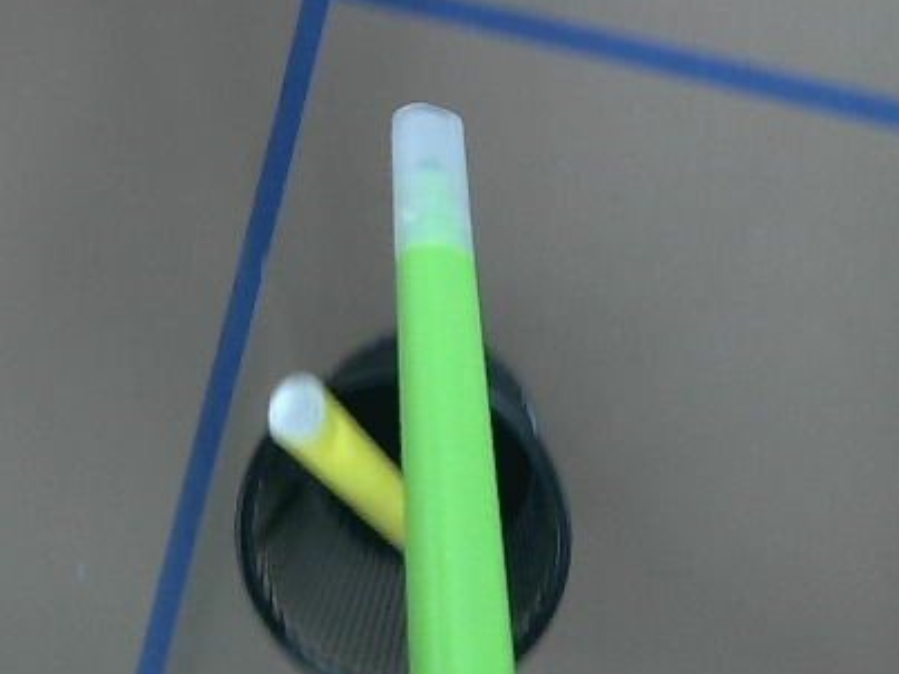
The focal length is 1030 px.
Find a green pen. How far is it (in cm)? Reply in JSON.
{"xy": [456, 588], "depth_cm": 15.1}
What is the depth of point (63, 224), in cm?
38.8
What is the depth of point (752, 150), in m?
0.36
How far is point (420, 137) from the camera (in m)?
0.21
